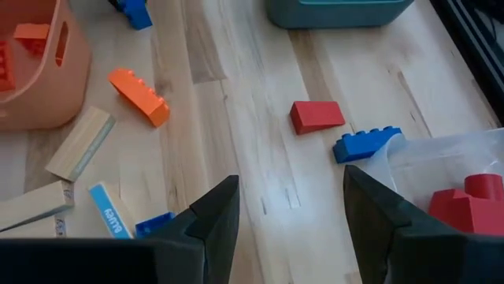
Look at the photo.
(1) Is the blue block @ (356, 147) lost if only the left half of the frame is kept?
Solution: yes
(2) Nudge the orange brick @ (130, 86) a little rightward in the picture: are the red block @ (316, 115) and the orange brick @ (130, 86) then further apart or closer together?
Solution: closer together
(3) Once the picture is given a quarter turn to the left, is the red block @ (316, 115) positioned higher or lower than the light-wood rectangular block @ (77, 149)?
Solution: higher
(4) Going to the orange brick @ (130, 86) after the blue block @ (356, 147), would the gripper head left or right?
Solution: left
